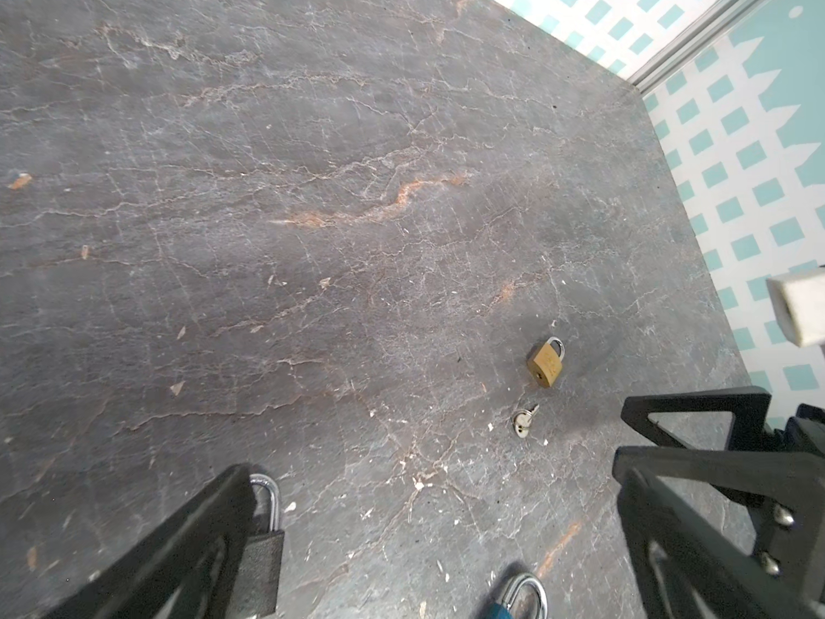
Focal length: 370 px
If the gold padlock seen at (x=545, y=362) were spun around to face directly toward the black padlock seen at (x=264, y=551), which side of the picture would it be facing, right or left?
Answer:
left
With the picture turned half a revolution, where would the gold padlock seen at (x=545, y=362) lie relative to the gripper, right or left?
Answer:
left
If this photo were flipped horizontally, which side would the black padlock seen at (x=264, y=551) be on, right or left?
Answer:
right
